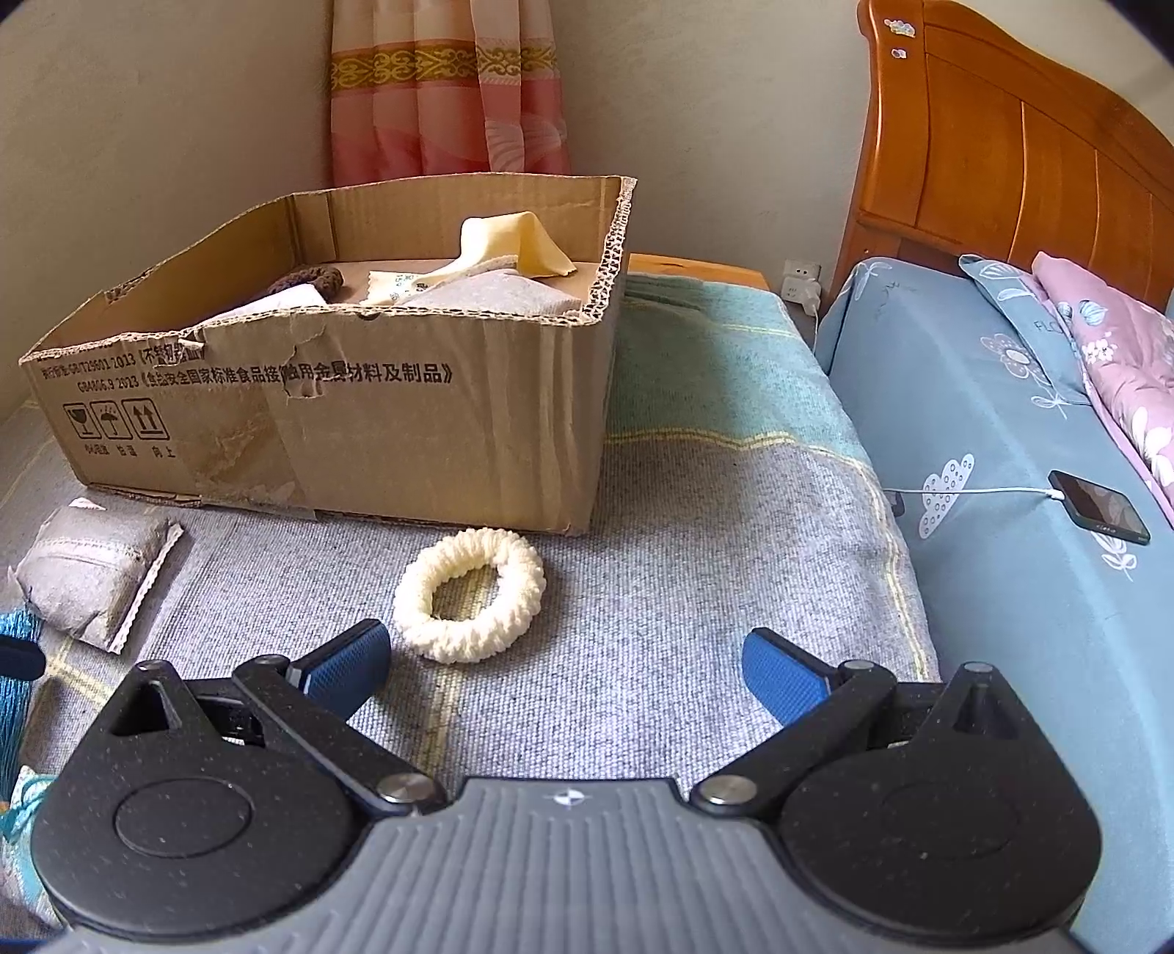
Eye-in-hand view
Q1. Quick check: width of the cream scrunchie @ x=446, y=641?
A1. 4.6 centimetres

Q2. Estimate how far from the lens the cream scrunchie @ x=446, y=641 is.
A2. 14.3 centimetres

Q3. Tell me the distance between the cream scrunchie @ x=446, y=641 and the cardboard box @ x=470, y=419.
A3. 6.0 centimetres

